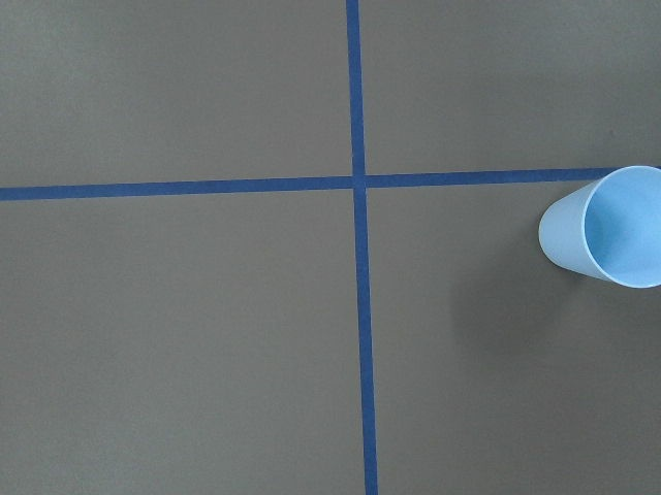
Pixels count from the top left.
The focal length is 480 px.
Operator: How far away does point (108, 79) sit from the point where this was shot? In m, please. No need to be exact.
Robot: 0.38 m.
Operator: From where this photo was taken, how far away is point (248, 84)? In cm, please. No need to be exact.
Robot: 39 cm.
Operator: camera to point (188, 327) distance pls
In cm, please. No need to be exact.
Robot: 38 cm.
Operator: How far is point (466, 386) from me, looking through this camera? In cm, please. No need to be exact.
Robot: 39 cm.
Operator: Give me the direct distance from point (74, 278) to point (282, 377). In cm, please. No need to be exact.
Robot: 18 cm.
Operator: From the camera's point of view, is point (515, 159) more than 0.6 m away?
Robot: No.
